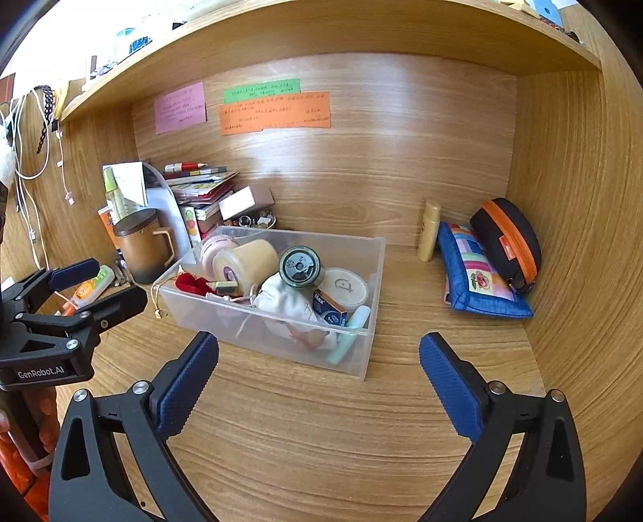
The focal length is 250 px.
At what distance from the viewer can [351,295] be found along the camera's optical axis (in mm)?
283

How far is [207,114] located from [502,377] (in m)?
0.62

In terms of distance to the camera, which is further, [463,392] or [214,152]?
[214,152]

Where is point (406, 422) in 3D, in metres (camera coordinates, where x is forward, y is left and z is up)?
(0.187, -0.082, -0.145)

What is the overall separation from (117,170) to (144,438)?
0.46 metres

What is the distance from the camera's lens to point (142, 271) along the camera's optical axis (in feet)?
1.16

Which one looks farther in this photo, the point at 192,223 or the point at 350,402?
the point at 192,223

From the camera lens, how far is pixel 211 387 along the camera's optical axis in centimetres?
22.4

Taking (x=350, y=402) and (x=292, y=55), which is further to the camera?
(x=292, y=55)

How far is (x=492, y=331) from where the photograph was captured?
26.2cm

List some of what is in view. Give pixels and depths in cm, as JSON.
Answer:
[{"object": "black-and-orange case", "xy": [506, 240], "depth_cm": 24.5}, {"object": "yellow tube", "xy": [428, 231], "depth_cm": 36.7}, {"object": "blue patchwork pouch", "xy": [478, 276], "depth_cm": 26.1}]

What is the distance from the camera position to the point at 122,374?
0.720ft

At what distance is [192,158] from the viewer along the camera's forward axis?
17.13 inches

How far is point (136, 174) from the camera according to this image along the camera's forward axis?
0.28 metres

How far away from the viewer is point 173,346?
26.7 cm

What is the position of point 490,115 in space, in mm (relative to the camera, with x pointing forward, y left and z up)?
(271, -278, 244)

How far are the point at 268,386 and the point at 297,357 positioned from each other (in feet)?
0.14

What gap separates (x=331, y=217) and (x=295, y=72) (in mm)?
270
